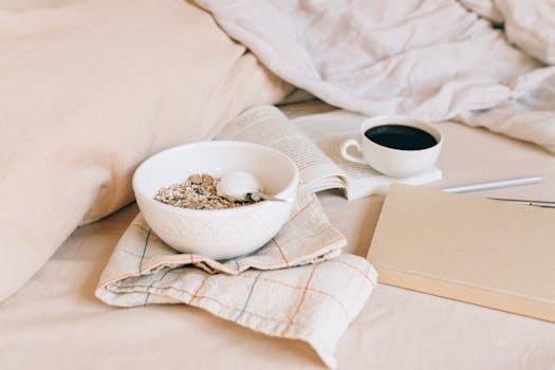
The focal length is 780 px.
Seen from the camera, the white ceramic bowl lies at a depth of 25.6 in.
The physical width of the white ceramic bowl comes out to 5.4 in.
The true length of the white coffee cup, not its pixel size, is 4.2 in.
Looking at the metal spoon and the white coffee cup, what sits nearer the lens is the metal spoon.
The real width of the metal spoon is roughly 1.1 in.
